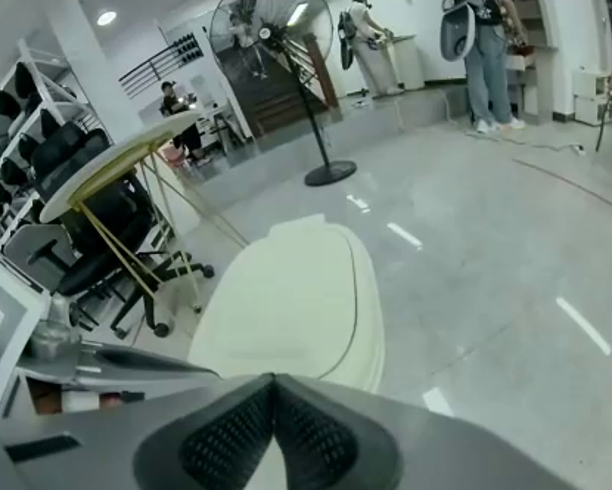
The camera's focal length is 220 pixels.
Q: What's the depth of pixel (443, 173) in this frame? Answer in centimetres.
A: 119.1cm
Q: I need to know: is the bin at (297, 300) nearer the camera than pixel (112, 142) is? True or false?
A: true
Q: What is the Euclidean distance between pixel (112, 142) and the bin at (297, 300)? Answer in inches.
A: 82.4in
